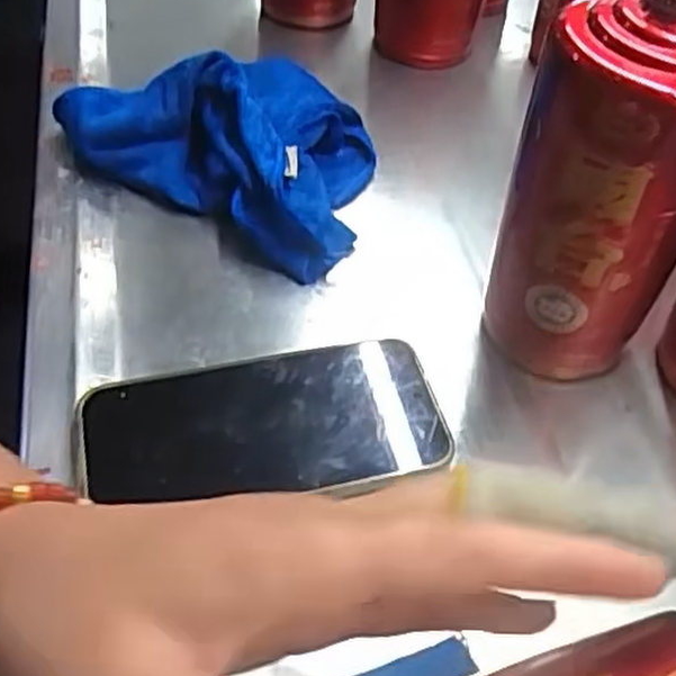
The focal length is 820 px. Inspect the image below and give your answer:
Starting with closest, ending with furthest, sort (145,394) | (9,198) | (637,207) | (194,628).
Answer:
(194,628), (637,207), (145,394), (9,198)

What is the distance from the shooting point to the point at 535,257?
358mm

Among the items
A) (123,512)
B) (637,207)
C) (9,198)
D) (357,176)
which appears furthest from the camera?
(9,198)

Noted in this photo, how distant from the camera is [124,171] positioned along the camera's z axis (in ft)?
1.56

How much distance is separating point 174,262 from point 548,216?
8.16 inches

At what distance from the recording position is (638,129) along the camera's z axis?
28.7 centimetres

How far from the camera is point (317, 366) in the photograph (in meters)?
0.39

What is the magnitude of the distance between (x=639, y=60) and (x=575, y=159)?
0.139ft

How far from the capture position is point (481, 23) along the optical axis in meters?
0.63

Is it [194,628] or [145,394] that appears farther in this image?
[145,394]

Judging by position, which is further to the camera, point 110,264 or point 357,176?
point 357,176

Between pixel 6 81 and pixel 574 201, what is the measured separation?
1875 mm

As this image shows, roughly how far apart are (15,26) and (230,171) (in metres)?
1.66

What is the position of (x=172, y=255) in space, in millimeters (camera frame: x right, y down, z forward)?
(-91, -46, 448)

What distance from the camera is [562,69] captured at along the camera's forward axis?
1.039 ft

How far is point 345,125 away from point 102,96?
15.0 cm

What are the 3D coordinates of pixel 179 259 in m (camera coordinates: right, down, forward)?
(-0.087, -0.045, 0.448)

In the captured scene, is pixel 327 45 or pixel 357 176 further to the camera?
pixel 327 45

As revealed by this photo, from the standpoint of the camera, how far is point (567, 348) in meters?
0.39

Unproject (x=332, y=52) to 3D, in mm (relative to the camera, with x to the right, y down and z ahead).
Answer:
(-4, -220, 612)

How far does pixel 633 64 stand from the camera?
288mm

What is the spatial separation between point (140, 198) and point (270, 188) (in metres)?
0.09

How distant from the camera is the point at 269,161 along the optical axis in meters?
0.45
